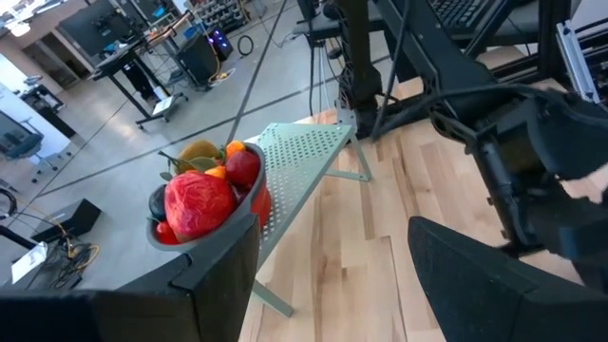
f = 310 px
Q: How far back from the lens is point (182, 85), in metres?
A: 4.82 metres
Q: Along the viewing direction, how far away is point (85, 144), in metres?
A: 5.03 metres
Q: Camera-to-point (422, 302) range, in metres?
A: 0.42 metres
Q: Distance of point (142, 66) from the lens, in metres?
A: 4.18 metres
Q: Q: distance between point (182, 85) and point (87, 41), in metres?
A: 1.49 metres
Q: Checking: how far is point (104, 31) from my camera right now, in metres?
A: 3.49 metres
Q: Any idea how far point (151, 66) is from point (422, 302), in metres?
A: 5.20 metres
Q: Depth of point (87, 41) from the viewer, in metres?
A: 3.43 metres
